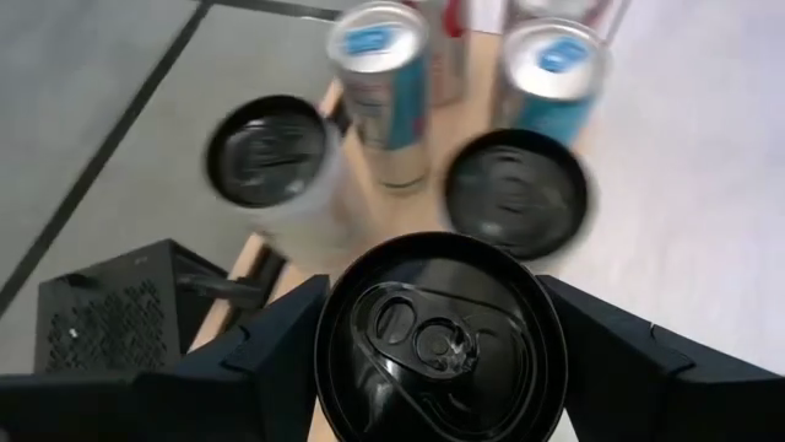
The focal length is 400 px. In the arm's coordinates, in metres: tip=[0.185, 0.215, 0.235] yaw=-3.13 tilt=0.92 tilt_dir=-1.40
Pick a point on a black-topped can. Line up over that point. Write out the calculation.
Black-topped can: at (515, 194)
Spot straight below the gripper: (432, 294)
Gap right in the picture ≈ 0.031 m
Gap up in the picture ≈ 0.047 m
Picture right, in the arm's axes = (cos(yaw), sin(yaw)) = (cos(-3.13), sin(-3.13)) = (-1.000, -0.012)
Picture up, in the arm's axes = (-sin(yaw), cos(yaw)) = (0.012, -1.000)
Move = gap right × picture right + gap up × picture up = 0.031 × (-1.000, -0.012) + 0.047 × (0.012, -1.000) = (-0.030, -0.047) m
New position = tip + move = (0.185, 0.215) + (-0.030, -0.047) = (0.155, 0.168) m
Distance to move = √((-0.030)² + (-0.047)²) = 0.056 m
Lined up before moving (within 0.02 m)? 0.056 ≥ 0.02, so no
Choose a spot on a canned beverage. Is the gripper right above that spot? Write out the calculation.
Canned beverage: at (438, 348)
Spot straight below the gripper: (432, 294)
Gap right in the picture ≈ 0.003 m
Gap up in the picture ≈ -0.019 m
Picture right, in the arm's axes = (cos(yaw), sin(yaw)) = (cos(-3.13), sin(-3.13)) = (-1.000, -0.012)
Picture up, in the arm's axes = (-sin(yaw), cos(yaw)) = (0.012, -1.000)
Move = gap right × picture right + gap up × picture up = 0.003 × (-1.000, -0.012) + (-0.019) × (0.012, -1.000) = (-0.003, 0.019) m
New position = tip + move = (0.185, 0.215) + (-0.003, 0.019) = (0.182, 0.234) m
Distance to move = √((-0.003)² + 0.019²) = 0.019 m
Lined up (within 0.02 m)? 0.019 < 0.02, so yes
